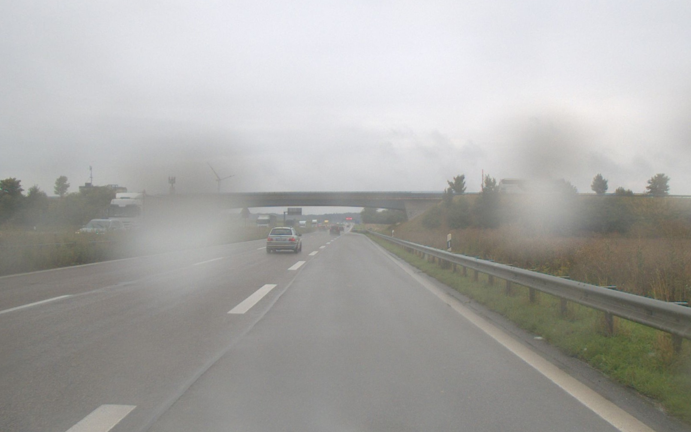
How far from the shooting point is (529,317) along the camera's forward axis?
11.2m

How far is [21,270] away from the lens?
21.2m

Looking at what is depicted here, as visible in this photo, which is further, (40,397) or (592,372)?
(592,372)

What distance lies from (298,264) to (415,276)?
5.68 m

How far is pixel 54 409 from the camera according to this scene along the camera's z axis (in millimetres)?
5807

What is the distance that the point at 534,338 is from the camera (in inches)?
386

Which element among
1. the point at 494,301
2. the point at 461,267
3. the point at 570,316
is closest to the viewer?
the point at 570,316

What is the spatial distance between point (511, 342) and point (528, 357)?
1143 millimetres

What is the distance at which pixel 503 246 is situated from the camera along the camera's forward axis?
30537 mm

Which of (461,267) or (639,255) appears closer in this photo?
(639,255)

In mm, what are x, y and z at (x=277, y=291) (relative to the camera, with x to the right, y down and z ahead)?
(-1575, 1661, 16058)

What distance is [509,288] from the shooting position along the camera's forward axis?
15590mm

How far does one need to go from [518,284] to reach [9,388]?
38.2 ft

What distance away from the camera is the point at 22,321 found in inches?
424

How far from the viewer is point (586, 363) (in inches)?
319

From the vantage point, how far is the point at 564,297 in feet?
39.3

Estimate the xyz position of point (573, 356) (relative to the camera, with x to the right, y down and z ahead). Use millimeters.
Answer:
(2791, 1635, 8400)

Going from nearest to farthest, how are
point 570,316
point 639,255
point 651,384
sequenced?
1. point 651,384
2. point 570,316
3. point 639,255

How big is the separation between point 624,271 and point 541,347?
938 centimetres

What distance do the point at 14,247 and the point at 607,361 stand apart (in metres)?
19.0

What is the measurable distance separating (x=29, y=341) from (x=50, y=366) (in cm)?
185

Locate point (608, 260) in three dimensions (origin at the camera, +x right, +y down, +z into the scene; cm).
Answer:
(674, 109, 1762)
